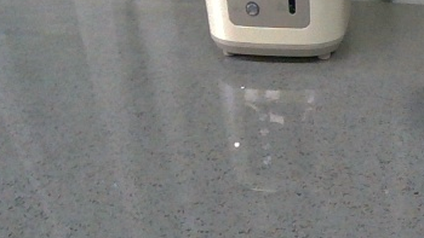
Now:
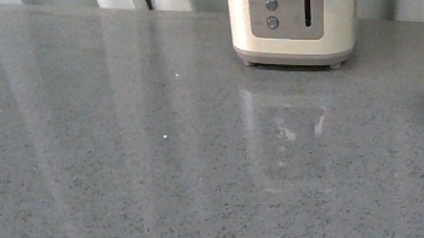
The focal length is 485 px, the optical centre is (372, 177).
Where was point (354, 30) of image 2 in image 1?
[345, 16]
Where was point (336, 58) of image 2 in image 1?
[324, 48]
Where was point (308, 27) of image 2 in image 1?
[292, 14]
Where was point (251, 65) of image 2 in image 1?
[230, 56]
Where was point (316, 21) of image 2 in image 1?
[301, 7]
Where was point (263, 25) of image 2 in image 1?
[242, 12]
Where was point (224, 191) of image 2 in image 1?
[188, 212]
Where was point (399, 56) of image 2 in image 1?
[395, 44]
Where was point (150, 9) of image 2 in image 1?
out of view
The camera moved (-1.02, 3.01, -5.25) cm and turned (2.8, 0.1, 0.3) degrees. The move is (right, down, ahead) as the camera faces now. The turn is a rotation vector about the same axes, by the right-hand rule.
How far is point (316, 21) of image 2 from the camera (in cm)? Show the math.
Same point in image 1: (301, 7)
Lens distortion: small
With the camera's turn undone = (301, 7) rotated by (-2.8, -0.1, -0.3) degrees = (300, 34)
Parallax in x = 300 - 316 = -16 px
Pixels from centre = 300 - 372 = -72 px
Depth = (focal length × move right - pixels from centre × move ahead) / parallax = (485 × (-1.02) - (-72) × (-5.25)) / (-16) = (-494.7 - 378) / (-16) = -872.7 / (-16) = 54.5 cm
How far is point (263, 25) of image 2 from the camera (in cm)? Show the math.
Same point in image 1: (242, 12)
Lens distortion: small
With the camera's turn undone = (242, 12) rotated by (-2.8, -0.1, -0.3) degrees = (242, 39)
Parallax in x = 242 - 263 = -21 px
Pixels from centre = 242 - 372 = -130 px
Depth = (focal length × move right - pixels from centre × move ahead) / parallax = (485 × (-1.02) - (-130) × (-5.25)) / (-21) = (-494.7 - 682.5) / (-21) = -1177.2 / (-21) = 56.1 cm
